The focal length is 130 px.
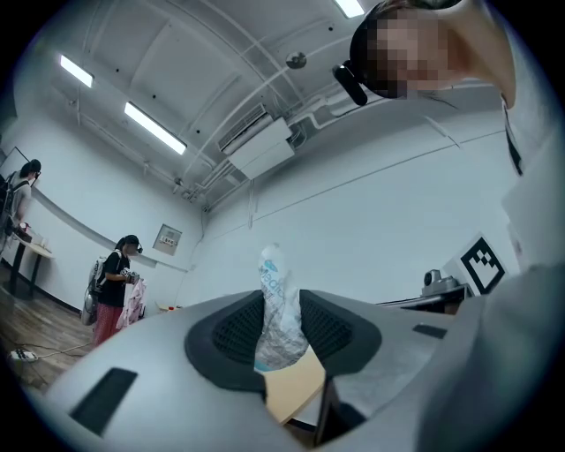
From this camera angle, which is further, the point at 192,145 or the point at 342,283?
the point at 192,145

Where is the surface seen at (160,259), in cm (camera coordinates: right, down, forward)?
(-237.2, 66.8, 207.5)

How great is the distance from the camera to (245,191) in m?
2.505

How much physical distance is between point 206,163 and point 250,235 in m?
1.639

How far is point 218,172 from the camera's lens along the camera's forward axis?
227.1 cm

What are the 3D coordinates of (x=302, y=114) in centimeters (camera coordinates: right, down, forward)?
(24.7, -128.6, 126.8)

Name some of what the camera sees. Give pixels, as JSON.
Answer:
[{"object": "crumpled wrapper", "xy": [279, 312]}]

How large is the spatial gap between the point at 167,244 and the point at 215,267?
1366 mm

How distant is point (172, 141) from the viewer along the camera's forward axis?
1394 mm

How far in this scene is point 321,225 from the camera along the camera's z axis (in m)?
1.200

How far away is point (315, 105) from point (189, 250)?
3.389m

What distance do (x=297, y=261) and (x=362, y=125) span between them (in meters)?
2.022

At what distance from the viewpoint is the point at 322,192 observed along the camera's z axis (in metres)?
1.369

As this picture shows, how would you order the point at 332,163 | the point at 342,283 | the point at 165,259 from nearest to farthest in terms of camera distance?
the point at 342,283 < the point at 332,163 < the point at 165,259

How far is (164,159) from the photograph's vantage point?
205.4 cm

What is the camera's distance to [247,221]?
6.453 ft

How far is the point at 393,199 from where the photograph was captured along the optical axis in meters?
0.885

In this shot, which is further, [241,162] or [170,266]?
[170,266]
